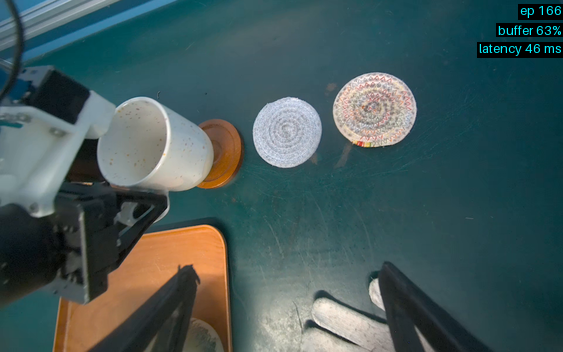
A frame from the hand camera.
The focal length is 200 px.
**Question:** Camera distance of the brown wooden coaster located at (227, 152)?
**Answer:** 31.5 cm.

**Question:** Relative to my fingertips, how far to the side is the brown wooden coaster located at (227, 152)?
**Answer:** Left by 8.5 cm.

